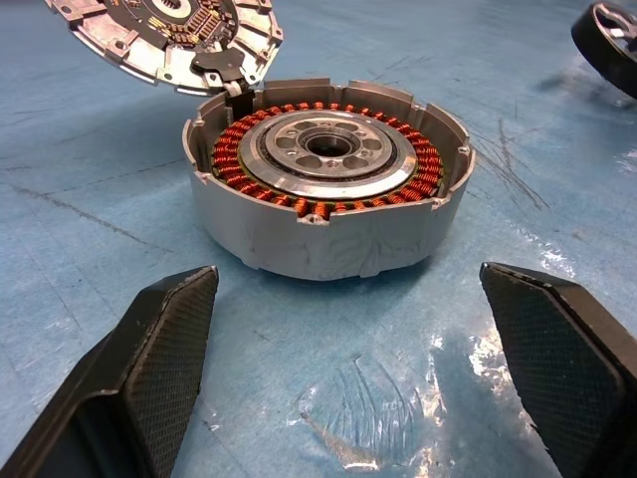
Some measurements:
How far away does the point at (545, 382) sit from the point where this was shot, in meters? 0.074
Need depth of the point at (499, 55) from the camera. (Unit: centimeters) 33.4
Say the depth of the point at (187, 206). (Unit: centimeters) 14.8
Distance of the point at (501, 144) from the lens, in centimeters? 20.6
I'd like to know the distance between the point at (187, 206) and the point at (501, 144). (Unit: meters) 0.162
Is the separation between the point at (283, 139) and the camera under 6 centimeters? nope
